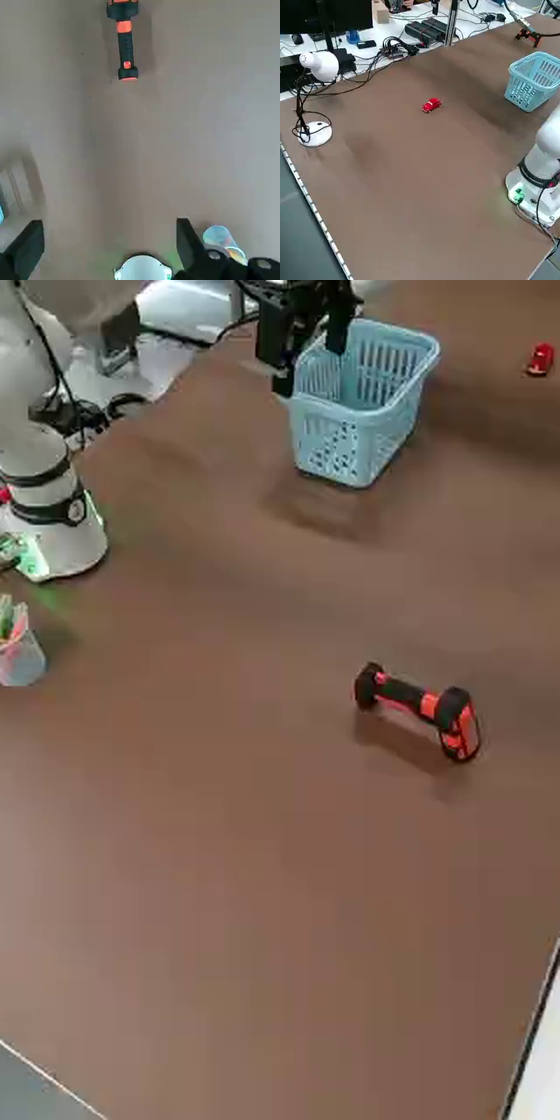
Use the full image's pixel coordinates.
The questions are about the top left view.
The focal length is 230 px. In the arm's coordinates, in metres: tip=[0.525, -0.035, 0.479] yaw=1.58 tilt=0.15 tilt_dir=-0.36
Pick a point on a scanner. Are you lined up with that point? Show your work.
Scanner: pixel (124, 40)
Going straight down, the gripper lands at: (131, 117)
Gap right in the picture ≈ -0.013 m
Gap up in the picture ≈ 0.181 m
Picture right, in the arm's axes = (cos(yaw), sin(yaw)) = (cos(1.58), sin(1.58)) = (-0.009, 1.000)
Picture up, in the arm's axes = (-sin(yaw), cos(yaw)) = (-1.000, -0.009)
Move = gap right * picture right + gap up * picture up = -0.013 * (-0.009, 1.000) + 0.181 * (-1.000, -0.009) = (-0.181, -0.015) m
Target = tip + move = (0.525, -0.035) + (-0.181, -0.015) = (0.344, -0.050) m
Distance to move = sqrt((-0.181)^2 + (-0.015)^2) = 0.182 m
Lined up (within 0.02 m)? 0.182 >= 0.02, so no
